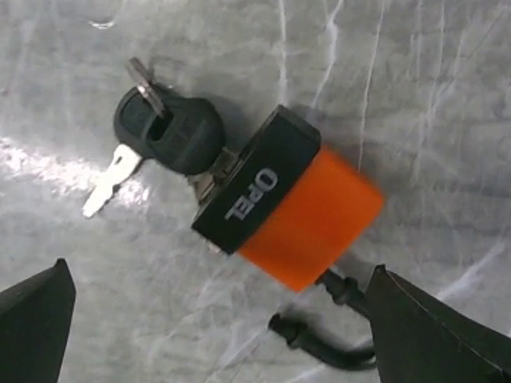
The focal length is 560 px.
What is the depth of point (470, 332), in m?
0.098
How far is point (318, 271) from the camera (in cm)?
17.1
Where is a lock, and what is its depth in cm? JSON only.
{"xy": [291, 205], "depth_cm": 16.3}
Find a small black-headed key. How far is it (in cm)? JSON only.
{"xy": [164, 127], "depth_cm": 17.1}
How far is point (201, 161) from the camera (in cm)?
17.0
